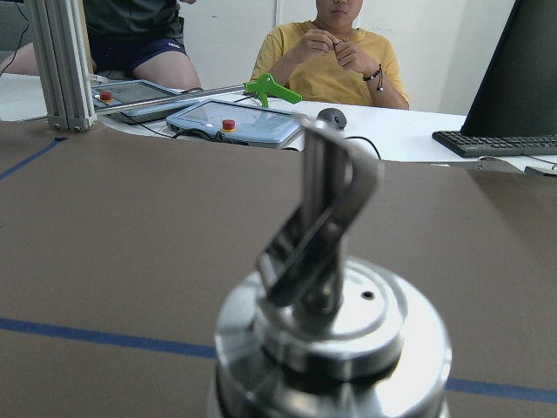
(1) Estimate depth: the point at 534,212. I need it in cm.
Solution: That's 51.1 cm.
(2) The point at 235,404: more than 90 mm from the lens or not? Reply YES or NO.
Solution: YES
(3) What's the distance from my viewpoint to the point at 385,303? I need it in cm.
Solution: Roughly 16.8 cm from the viewpoint.
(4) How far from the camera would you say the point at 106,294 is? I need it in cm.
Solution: The depth is 33.2 cm.
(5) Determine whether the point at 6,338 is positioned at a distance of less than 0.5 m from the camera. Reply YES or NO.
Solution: YES
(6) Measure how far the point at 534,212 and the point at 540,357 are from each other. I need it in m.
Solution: Around 0.263 m.
